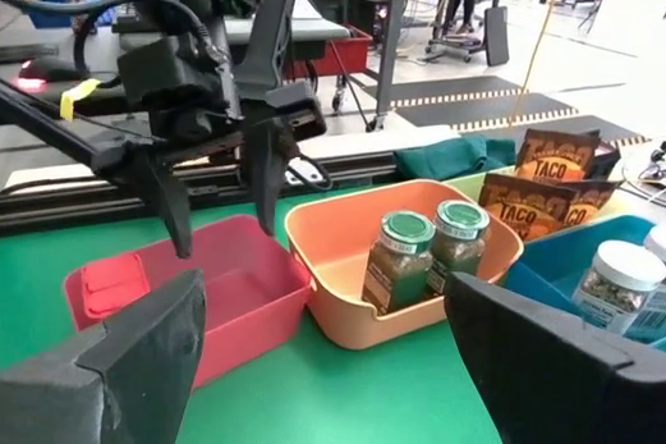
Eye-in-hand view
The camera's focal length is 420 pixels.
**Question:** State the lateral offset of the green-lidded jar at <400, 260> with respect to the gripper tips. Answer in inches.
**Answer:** 3.2 right

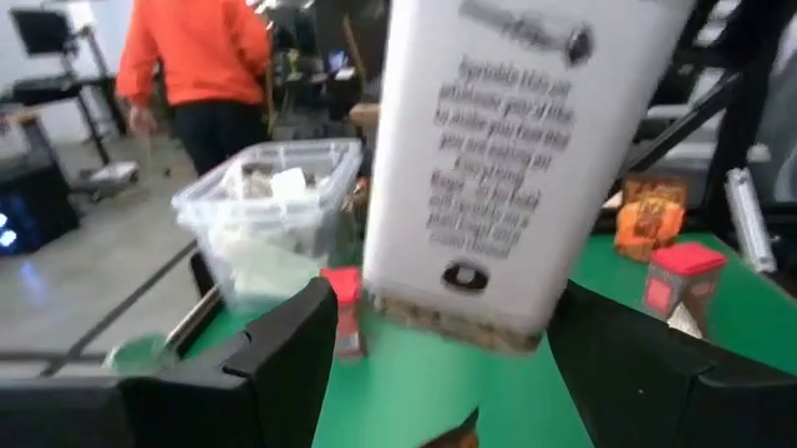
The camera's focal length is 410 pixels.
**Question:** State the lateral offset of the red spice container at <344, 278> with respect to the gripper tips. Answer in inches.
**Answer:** 3.0 left

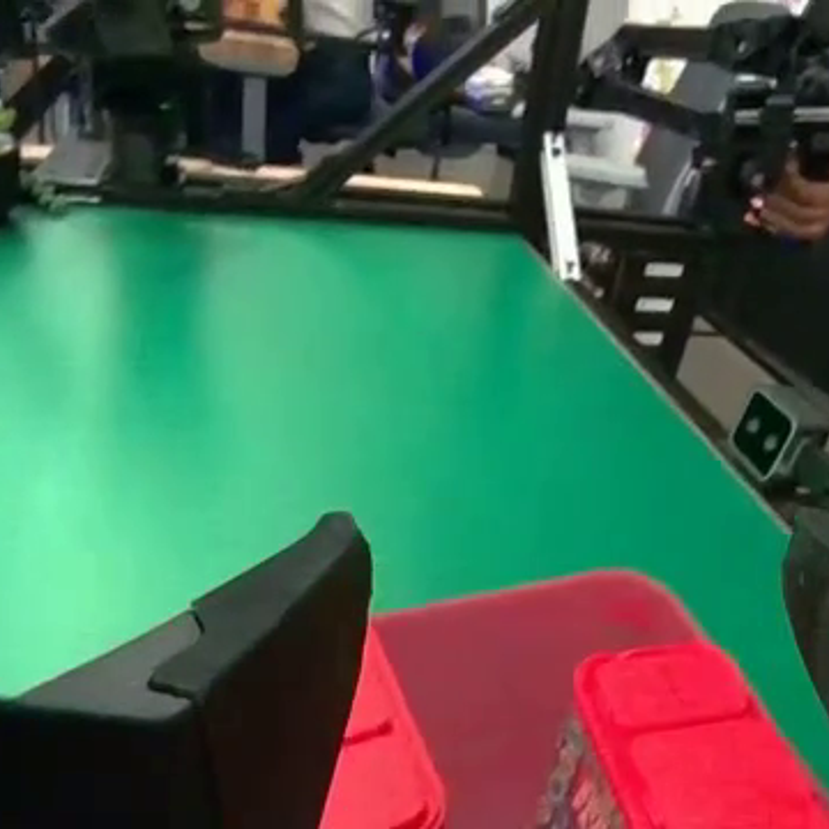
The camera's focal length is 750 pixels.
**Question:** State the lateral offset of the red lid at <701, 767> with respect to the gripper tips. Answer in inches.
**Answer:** 1.4 right

